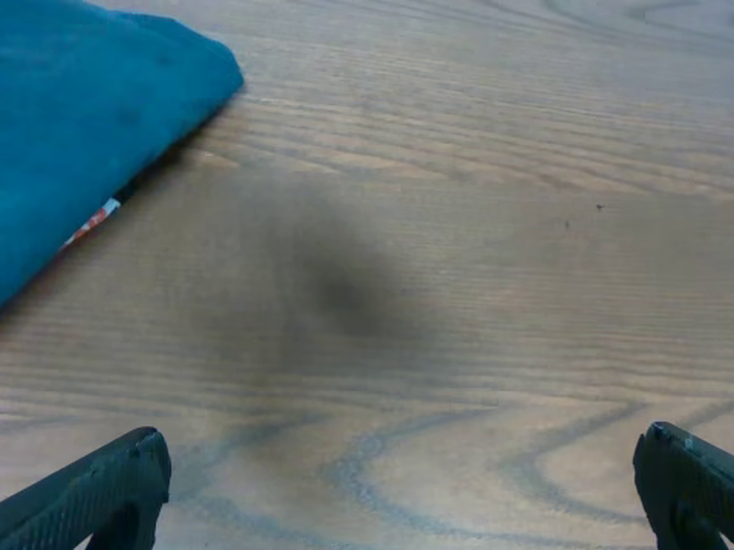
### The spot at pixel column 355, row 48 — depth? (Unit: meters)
0.446 meters.

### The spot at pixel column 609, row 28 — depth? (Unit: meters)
0.505 meters.

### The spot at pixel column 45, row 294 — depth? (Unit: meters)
0.320 meters.

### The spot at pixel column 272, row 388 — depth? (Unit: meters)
0.309 meters.

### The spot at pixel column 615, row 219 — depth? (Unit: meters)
0.396 meters.

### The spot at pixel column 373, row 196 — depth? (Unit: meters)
0.378 meters.

